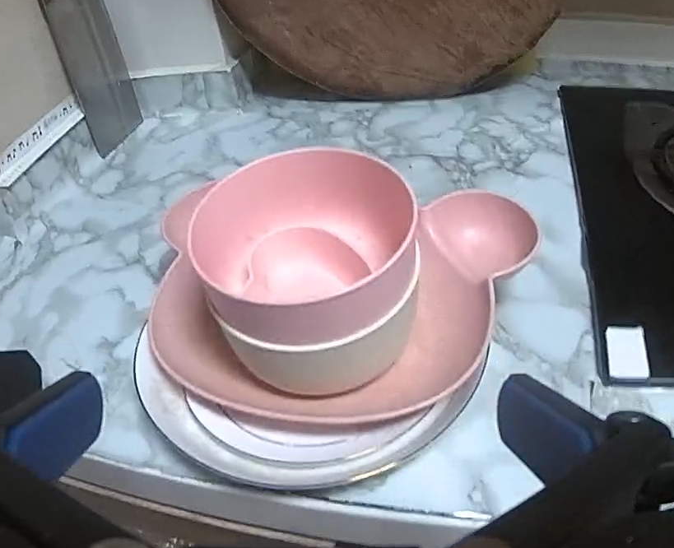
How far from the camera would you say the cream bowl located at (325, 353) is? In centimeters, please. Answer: 28.0 cm.
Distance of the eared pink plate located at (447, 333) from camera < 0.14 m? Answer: No.
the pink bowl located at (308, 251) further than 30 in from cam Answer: No.
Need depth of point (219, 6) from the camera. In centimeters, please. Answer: 60.7 cm.
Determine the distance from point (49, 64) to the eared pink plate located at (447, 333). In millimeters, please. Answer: 490 mm.
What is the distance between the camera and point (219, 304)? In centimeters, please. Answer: 27.8 cm.
